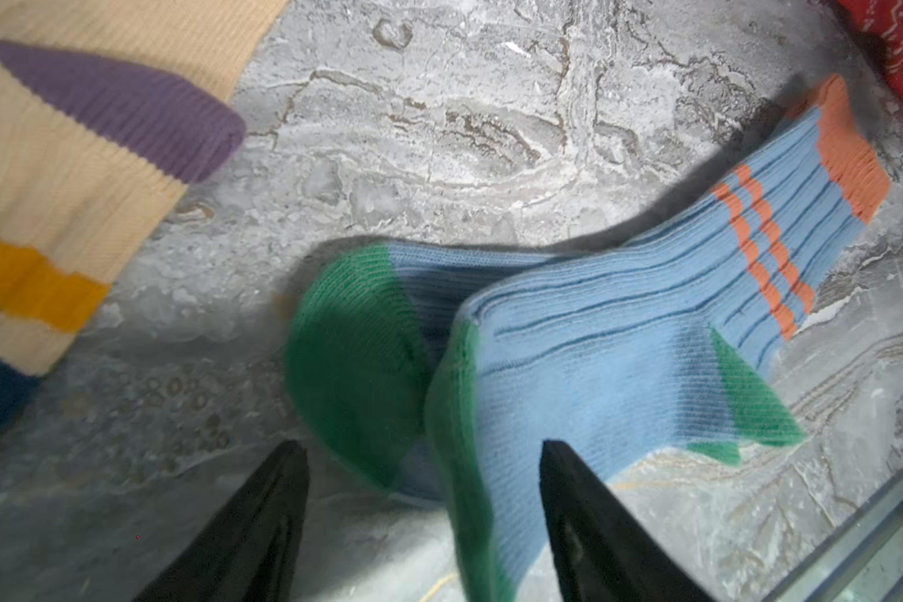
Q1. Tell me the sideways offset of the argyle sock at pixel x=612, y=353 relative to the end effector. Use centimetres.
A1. right by 6.7 centimetres

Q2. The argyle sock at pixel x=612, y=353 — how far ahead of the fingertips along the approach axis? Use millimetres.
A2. 46 millimetres

